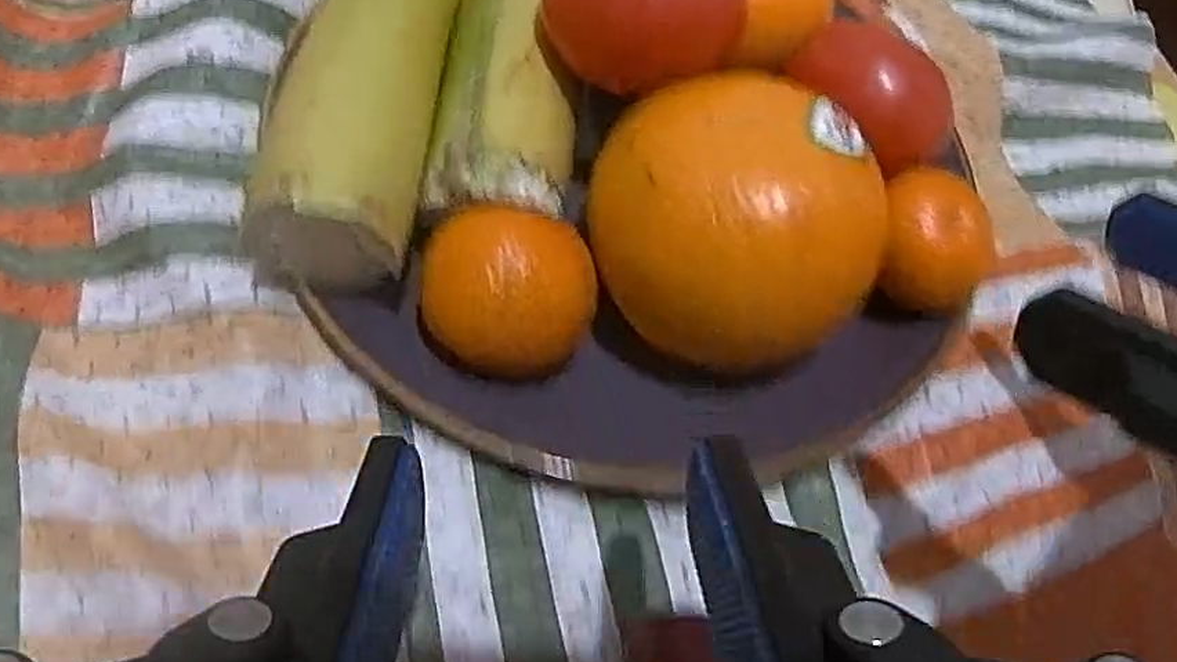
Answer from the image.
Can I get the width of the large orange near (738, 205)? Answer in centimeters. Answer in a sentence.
The width of the large orange near (738, 205) is 6.3 centimetres.
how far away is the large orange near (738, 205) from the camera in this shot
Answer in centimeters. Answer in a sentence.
The large orange near (738, 205) lies at roughly 16.1 centimetres from the camera.
